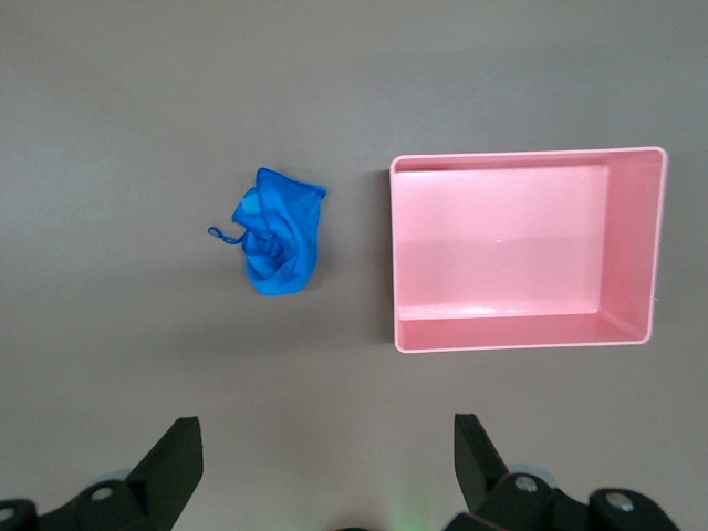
Q: distance between the empty pink bin @ <526, 249> and the point at <419, 174>, in metres? Leave out the unit. Answer: 0.187
What's the depth to the empty pink bin @ <526, 249>, in metres? Leave out the unit. Answer: 0.611
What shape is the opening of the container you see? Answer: Rectangular, with rounded corners
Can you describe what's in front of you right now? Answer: I see a plain grey surface with a small, crumpled blue fabric item, which looks like a drawstring pouch, on the left. To its right is an empty pink container. Black parts of my gripper show along the bottom edge.
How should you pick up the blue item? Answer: Pinch a fold of the fabric gently
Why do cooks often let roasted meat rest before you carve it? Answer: Resting helps the meat hold on to its juices when it's cut.
